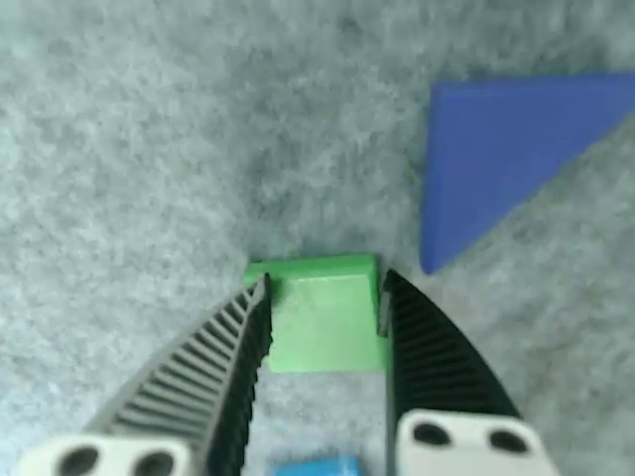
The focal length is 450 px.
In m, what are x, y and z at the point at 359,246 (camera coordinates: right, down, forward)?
(0.013, 0.004, 0.115)

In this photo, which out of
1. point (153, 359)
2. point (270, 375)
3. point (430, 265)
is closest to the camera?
point (153, 359)

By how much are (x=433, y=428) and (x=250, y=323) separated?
0.046m

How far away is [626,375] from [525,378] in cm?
3.2

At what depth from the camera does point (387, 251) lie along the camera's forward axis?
0.117 metres

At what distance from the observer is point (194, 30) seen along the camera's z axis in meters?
0.089

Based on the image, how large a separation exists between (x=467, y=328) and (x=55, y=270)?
0.114 m

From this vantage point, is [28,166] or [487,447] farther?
[28,166]

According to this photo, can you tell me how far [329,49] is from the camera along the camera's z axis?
0.301 ft

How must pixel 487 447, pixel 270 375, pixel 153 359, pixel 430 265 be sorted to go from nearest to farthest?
pixel 487 447 → pixel 153 359 → pixel 430 265 → pixel 270 375

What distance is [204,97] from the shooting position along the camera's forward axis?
97 mm

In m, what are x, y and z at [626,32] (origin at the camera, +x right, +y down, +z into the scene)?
(0.067, -0.042, 0.095)

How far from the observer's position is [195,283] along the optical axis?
4.78 inches

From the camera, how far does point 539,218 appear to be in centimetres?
10.9

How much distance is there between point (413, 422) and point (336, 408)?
78 millimetres

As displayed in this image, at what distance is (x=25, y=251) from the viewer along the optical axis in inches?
4.59

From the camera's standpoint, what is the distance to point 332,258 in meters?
0.118

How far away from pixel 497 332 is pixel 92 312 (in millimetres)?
114

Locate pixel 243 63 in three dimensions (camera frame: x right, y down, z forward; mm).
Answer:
(-13, -35, 93)

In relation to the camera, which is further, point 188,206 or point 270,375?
point 270,375

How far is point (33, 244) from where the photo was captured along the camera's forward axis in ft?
0.380

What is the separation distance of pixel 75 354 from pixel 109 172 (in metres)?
0.062

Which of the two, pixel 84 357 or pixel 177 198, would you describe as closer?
pixel 177 198
